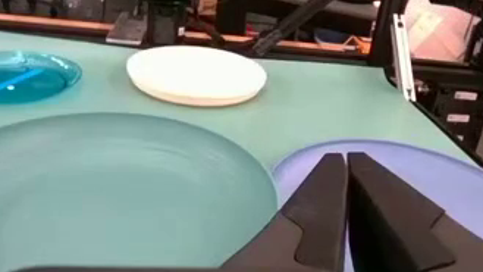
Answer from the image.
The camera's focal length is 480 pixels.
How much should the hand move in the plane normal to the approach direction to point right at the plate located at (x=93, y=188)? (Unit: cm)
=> left 18.1 centimetres; down 15.7 centimetres
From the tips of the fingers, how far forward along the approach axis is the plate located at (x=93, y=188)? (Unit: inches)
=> 9.6 inches
